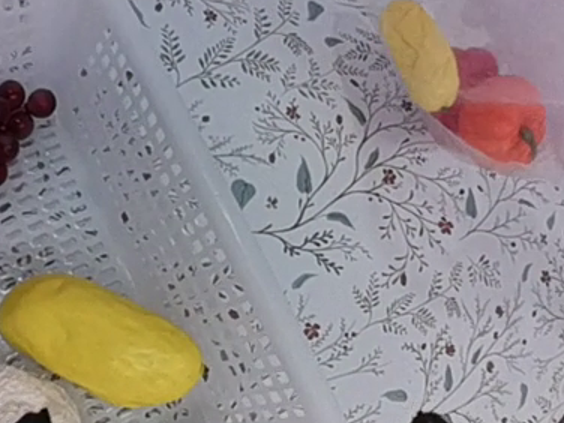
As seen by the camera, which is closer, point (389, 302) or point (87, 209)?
point (87, 209)

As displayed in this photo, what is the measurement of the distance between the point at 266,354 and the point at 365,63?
0.334 meters

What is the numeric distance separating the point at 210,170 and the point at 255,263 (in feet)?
0.174

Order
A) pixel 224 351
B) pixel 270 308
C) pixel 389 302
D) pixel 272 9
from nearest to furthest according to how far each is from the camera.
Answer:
pixel 270 308, pixel 224 351, pixel 389 302, pixel 272 9

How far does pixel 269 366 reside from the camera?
0.856 feet

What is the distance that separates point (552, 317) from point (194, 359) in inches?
16.62

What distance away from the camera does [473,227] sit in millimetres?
489

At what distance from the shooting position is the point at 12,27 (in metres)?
0.267

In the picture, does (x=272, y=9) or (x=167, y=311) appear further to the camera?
(x=272, y=9)

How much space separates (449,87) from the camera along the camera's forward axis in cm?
36.5

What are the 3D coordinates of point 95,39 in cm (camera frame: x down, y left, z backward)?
(-10.3, 11.1, -28.0)

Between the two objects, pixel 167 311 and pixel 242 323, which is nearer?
pixel 242 323

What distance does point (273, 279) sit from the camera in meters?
0.257

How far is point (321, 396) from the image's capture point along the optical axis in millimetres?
250

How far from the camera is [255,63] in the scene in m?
0.432

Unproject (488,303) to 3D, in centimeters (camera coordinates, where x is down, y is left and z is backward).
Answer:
(9.0, -20.1, -46.7)

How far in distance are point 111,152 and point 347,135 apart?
0.222 metres

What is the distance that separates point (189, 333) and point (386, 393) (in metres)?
0.178

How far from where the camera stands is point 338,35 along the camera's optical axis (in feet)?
1.609

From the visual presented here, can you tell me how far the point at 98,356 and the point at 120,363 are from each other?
1.3 centimetres

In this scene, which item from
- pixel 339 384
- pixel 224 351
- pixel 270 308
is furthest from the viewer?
pixel 339 384

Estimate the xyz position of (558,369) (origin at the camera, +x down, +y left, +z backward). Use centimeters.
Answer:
(17.5, -30.6, -49.2)

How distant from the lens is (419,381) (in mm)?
405
